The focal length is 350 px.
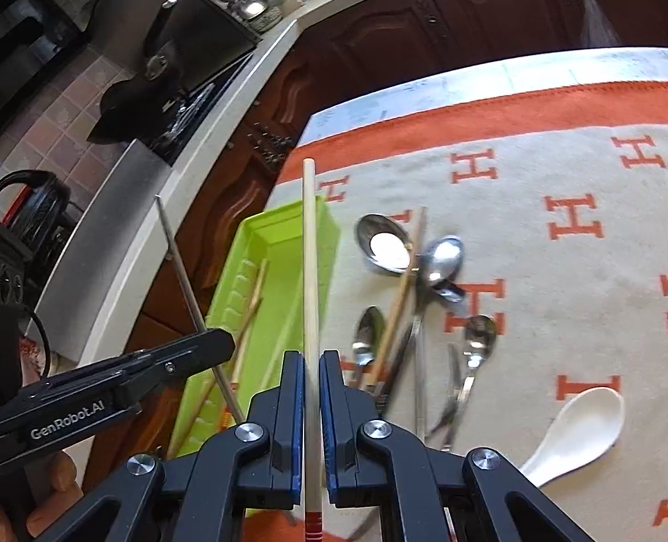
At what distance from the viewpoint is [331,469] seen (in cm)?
7.2

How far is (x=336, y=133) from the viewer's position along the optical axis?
0.50 meters

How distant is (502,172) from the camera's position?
294mm

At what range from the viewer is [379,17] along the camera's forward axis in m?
0.71

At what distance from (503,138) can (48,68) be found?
113.7 centimetres

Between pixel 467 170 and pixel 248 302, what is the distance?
27.3 cm

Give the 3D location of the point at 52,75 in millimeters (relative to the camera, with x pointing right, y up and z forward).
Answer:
(-825, 601, 666)

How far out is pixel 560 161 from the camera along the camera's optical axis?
26.2 centimetres

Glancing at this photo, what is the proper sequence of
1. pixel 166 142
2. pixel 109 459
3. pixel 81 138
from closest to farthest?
pixel 109 459 → pixel 166 142 → pixel 81 138

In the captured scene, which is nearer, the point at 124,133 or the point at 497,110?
the point at 497,110

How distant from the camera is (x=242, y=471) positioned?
0.07 metres

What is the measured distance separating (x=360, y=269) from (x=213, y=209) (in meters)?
0.34

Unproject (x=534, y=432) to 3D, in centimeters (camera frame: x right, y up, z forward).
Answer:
(12.9, -10.0, 17.9)

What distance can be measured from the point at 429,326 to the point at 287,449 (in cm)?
20.5

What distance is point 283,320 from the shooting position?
34.9cm

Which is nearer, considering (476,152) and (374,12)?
(476,152)

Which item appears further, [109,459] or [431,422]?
[109,459]

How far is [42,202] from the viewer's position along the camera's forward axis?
0.45 meters

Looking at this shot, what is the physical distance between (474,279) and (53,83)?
3.875 feet

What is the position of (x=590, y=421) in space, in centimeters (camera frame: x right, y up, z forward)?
(15.9, -9.0, 15.7)

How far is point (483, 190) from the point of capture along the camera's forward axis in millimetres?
297

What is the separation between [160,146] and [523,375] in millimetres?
695

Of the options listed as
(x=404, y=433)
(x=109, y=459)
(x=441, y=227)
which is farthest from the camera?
(x=109, y=459)
